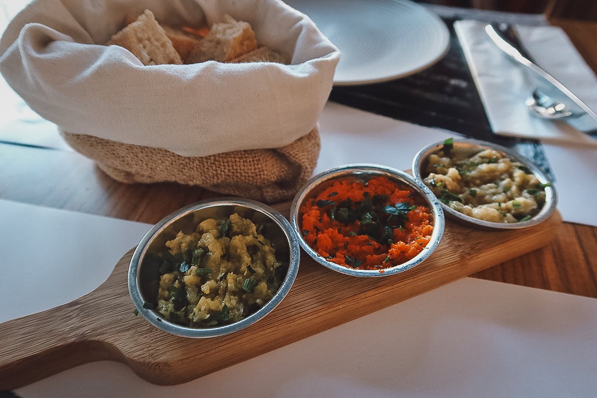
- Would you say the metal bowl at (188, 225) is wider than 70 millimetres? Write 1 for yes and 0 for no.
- 1
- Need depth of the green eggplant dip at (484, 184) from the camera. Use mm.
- approx. 308 millimetres
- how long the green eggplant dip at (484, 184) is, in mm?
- approx. 74 millimetres
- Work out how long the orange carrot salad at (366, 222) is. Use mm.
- approx. 71 millimetres
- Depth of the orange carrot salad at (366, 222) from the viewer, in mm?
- approx. 274 millimetres
